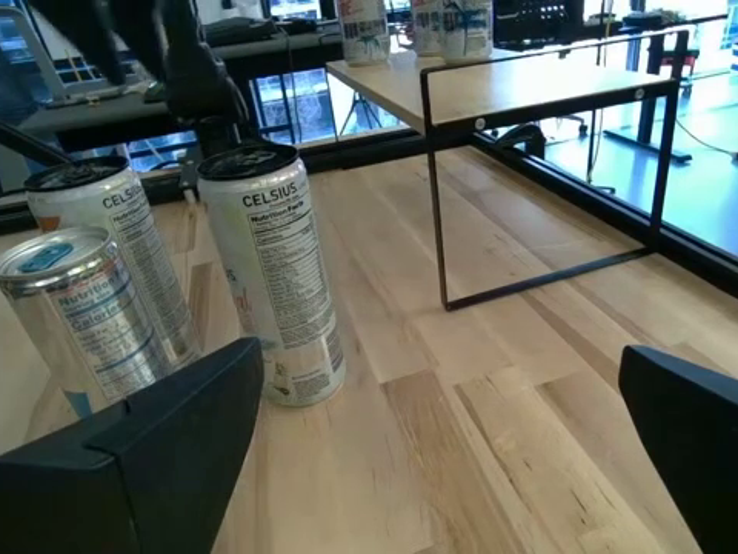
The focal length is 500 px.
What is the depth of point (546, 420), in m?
0.293
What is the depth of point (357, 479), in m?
0.271
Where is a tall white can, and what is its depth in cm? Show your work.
Pixel: (363, 36)
Edge pixels: (342, 33), (387, 28)
Size in pixels = sqrt((387 - 342)^2 + (33 - 28)^2) = 45 px
Actual size: about 5.3 cm
Depth = focal length * actual size / size in pixels = 500 * 5.3 / 45 = 58.9 cm
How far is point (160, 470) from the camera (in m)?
0.064
